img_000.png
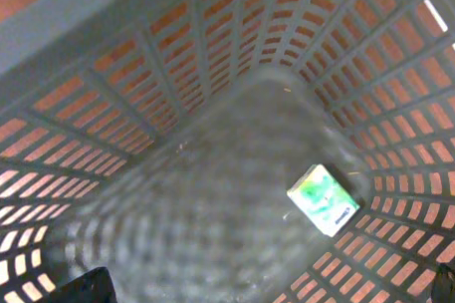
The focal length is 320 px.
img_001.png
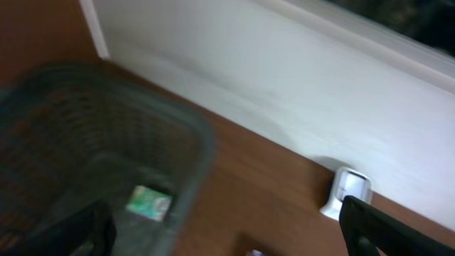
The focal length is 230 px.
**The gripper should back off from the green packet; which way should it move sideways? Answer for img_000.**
left

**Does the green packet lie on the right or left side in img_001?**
left

